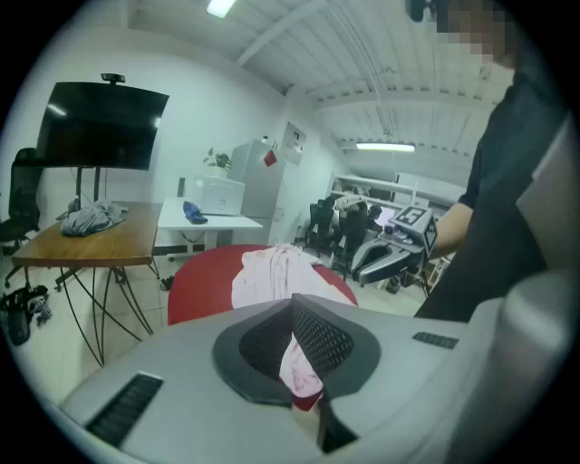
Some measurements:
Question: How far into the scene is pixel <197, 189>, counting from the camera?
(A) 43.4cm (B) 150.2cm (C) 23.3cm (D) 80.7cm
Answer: D

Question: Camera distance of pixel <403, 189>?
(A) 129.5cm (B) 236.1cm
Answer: B

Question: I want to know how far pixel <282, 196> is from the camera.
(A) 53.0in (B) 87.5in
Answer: B

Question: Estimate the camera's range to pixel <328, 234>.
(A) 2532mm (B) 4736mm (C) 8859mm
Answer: A

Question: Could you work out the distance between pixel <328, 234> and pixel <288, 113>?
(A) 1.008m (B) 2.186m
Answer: B

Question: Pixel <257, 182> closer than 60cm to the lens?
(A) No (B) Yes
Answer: A

